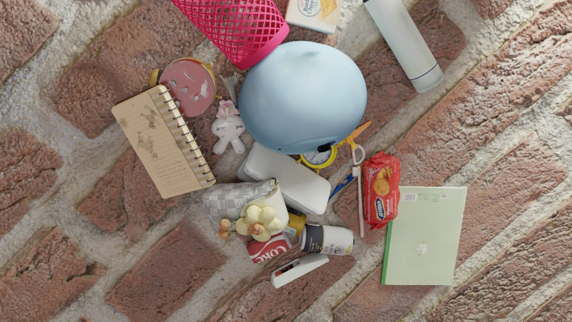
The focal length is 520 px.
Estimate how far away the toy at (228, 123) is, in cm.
109.4
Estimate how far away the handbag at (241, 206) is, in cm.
105.7
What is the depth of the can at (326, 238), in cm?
118.4
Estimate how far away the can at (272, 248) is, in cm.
118.0
